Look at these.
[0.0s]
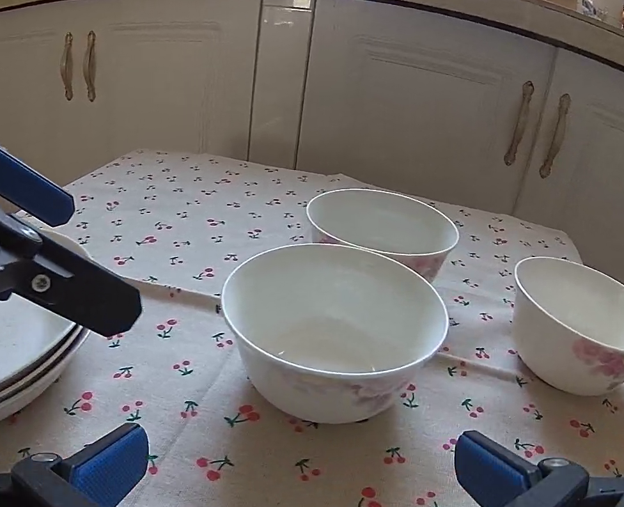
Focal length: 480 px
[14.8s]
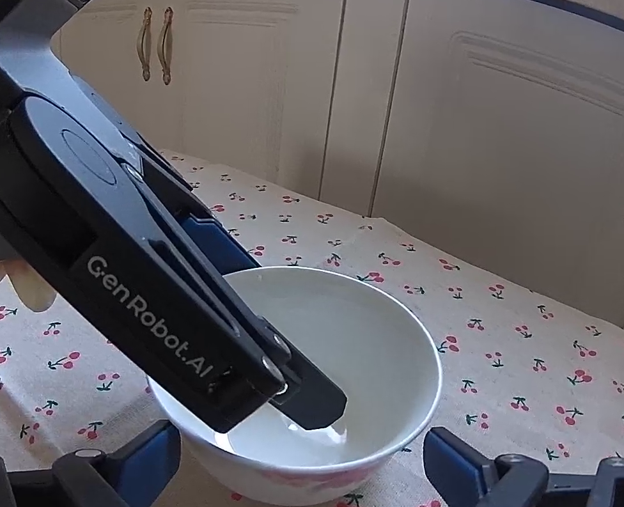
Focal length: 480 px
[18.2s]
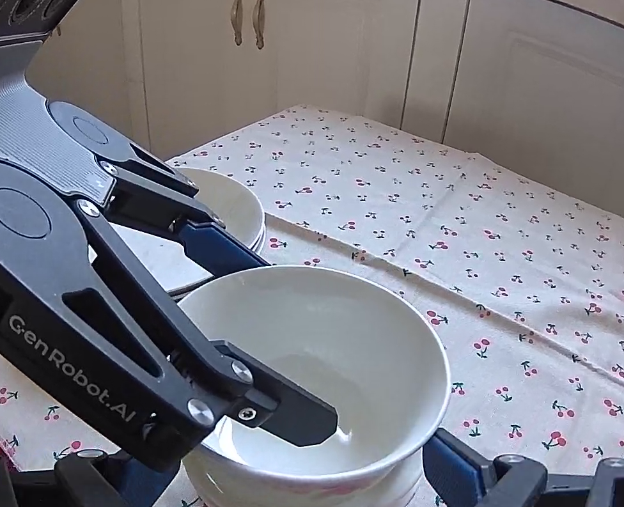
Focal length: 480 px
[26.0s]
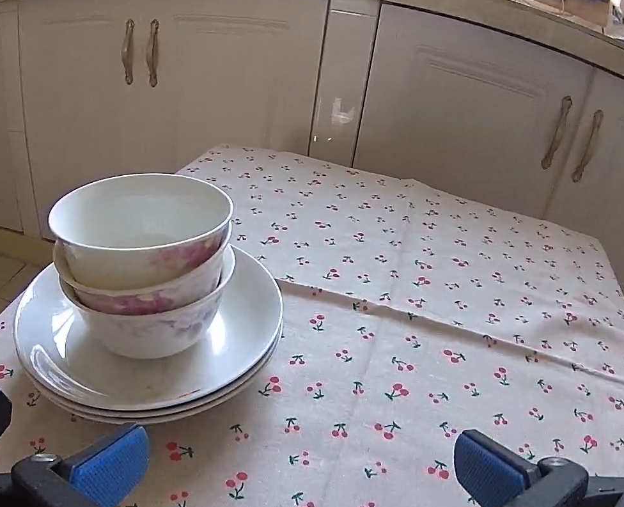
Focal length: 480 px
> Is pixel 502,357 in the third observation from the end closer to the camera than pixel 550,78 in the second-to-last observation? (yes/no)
Yes.
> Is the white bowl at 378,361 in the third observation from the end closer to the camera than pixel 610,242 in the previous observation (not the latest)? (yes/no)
Yes.
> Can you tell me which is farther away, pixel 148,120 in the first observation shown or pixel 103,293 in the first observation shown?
pixel 148,120 in the first observation shown
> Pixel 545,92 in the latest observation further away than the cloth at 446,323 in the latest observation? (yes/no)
Yes.
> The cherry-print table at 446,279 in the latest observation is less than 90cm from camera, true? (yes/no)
Yes.
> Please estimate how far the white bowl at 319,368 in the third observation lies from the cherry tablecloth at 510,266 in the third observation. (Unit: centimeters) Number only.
28.5
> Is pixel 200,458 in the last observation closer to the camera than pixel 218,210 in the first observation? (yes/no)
Yes.
